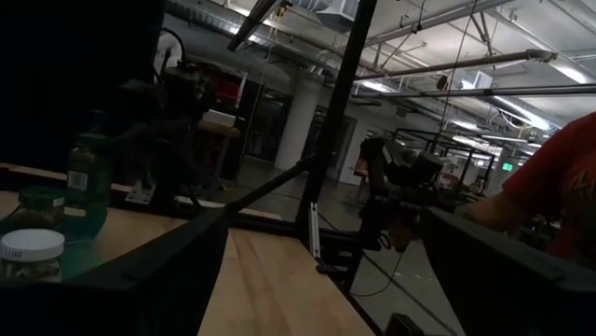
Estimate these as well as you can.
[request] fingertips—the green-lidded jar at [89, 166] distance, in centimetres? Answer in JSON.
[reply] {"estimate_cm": 43.6}
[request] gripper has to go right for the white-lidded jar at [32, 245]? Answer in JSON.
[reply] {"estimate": false}
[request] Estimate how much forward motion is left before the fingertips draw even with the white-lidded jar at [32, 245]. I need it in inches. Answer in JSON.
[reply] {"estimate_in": 5.3}
